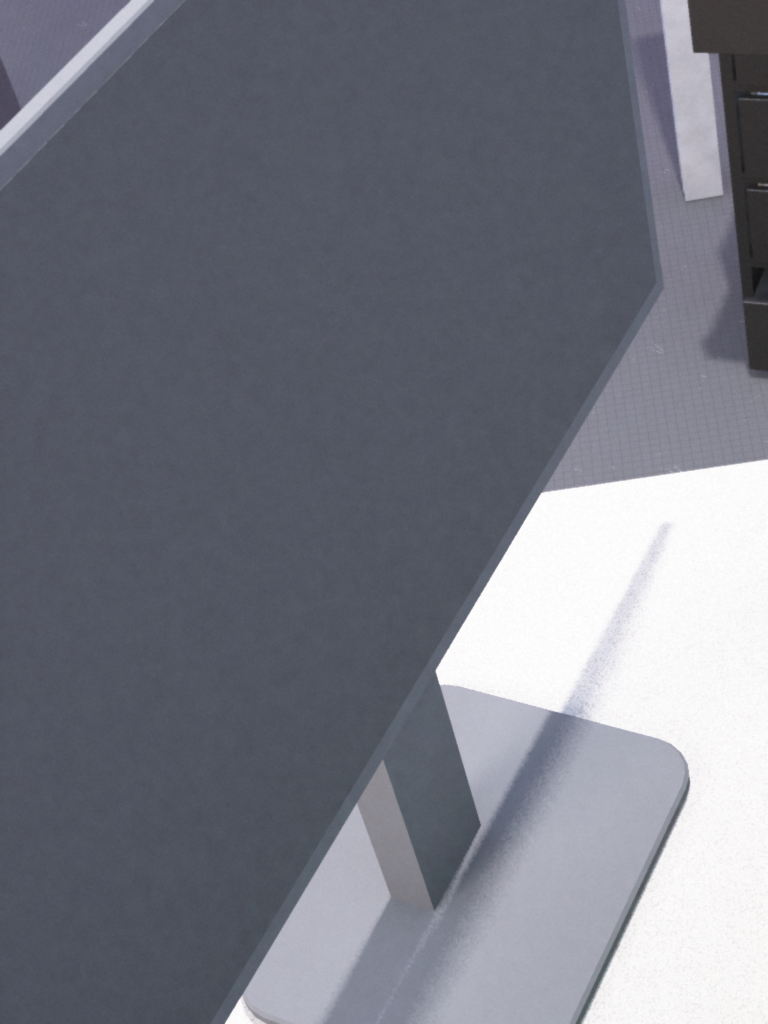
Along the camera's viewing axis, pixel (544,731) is 100.3 cm out.
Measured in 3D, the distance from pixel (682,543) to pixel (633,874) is 23.7 cm.
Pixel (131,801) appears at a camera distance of 66.0 cm.
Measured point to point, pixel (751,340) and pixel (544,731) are 159.9 cm apart.
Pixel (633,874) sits 92.8 cm from the camera.
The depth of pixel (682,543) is 109.4 cm.
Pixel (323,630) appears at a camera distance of 75.9 cm.
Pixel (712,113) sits 276.3 cm from the camera.
